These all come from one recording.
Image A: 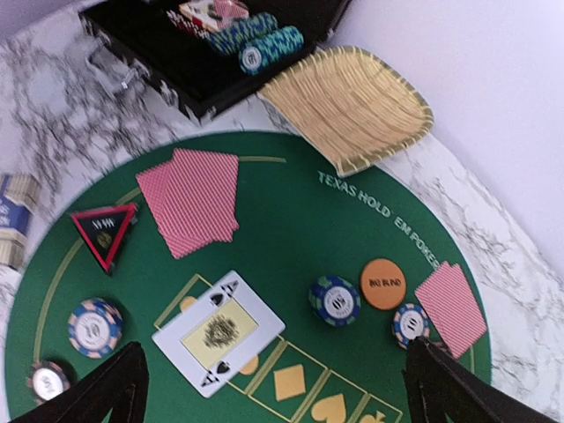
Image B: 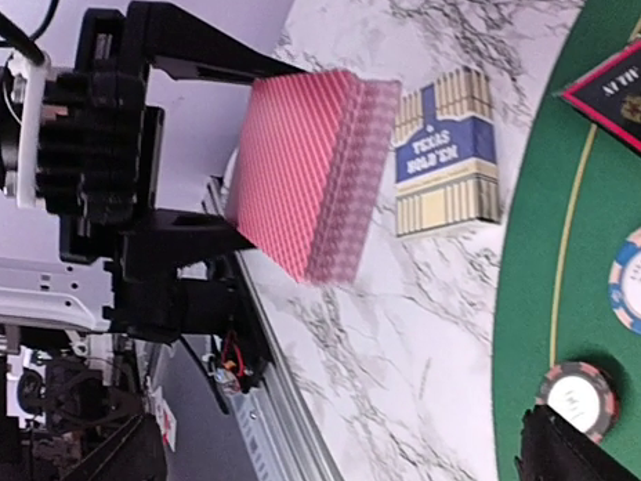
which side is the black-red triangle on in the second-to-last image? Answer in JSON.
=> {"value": "left"}
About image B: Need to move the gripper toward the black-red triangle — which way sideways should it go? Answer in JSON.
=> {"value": "right"}
